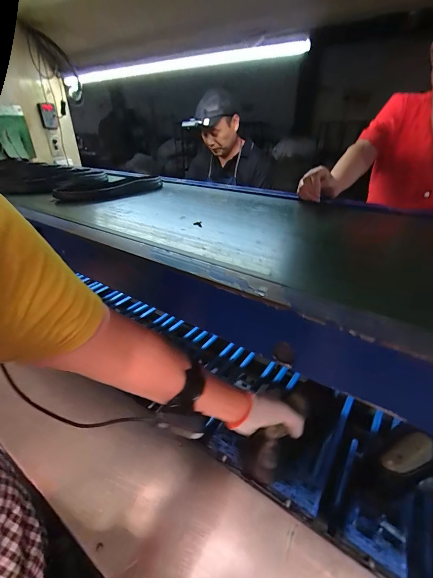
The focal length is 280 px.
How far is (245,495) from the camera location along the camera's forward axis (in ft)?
1.625

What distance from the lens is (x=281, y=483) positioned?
20.94 inches

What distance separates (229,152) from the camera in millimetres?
1270

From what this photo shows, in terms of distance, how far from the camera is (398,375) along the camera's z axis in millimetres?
237

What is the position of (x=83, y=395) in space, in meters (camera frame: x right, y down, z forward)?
(-0.312, 0.248, 0.659)

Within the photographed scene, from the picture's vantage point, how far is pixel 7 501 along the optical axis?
0.375m

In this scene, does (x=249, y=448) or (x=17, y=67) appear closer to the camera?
(x=249, y=448)

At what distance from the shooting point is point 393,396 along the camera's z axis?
9.66 inches

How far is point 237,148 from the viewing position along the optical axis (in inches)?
48.96

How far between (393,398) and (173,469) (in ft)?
1.479

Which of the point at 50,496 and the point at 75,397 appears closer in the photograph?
the point at 50,496

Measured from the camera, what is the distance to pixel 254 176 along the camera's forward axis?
1.411m

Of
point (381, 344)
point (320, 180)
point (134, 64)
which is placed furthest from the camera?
point (134, 64)

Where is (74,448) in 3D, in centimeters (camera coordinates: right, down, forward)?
(-28.9, 32.4, 57.2)

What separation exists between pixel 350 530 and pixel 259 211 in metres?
0.602

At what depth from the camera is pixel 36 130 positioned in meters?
1.348

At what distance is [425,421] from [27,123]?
1.764 metres

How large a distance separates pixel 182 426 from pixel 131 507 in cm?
23.4

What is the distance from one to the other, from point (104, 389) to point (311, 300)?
570 mm

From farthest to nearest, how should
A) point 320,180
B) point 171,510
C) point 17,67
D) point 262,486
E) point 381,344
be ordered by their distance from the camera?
1. point 17,67
2. point 320,180
3. point 262,486
4. point 171,510
5. point 381,344

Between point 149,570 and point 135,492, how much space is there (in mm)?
115

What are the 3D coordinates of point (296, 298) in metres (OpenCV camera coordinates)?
(0.082, 0.010, 0.287)

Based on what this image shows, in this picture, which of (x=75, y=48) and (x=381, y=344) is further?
(x=75, y=48)
